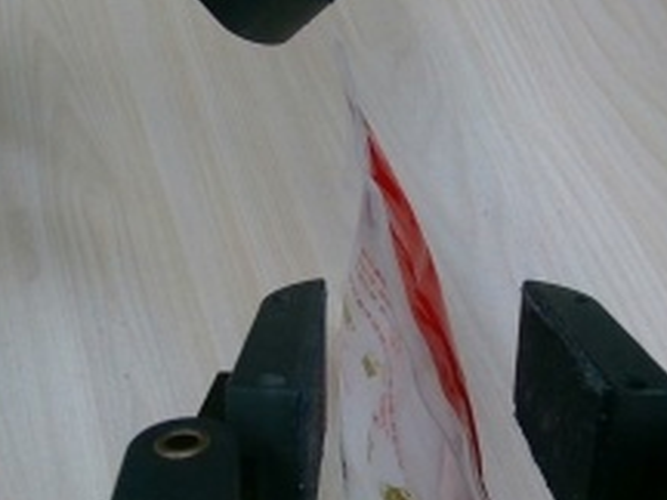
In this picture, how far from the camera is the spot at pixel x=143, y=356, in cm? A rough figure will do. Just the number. 30
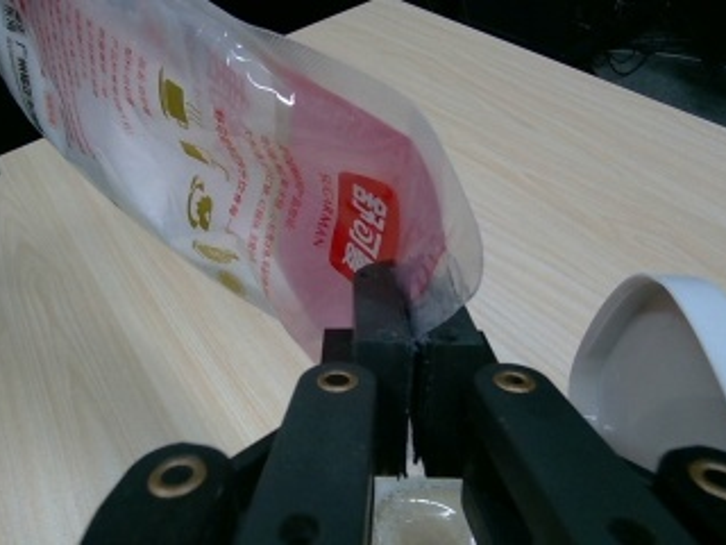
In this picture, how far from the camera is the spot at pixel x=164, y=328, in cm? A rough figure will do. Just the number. 33
